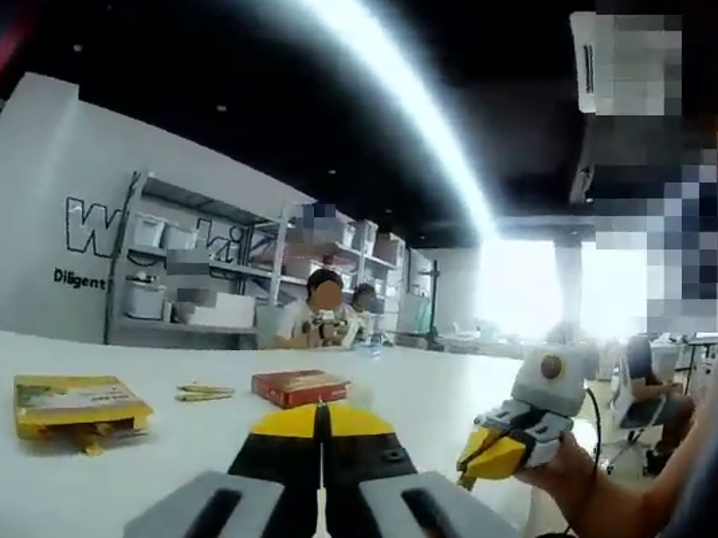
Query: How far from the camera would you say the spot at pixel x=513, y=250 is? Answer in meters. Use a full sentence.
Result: The estimated depth of the spot at pixel x=513, y=250 from the camera is 4.66 m.
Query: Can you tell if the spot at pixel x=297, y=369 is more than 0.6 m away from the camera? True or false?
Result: true
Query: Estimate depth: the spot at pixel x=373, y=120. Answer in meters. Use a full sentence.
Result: The camera is separated from the spot at pixel x=373, y=120 by 2.57 m.
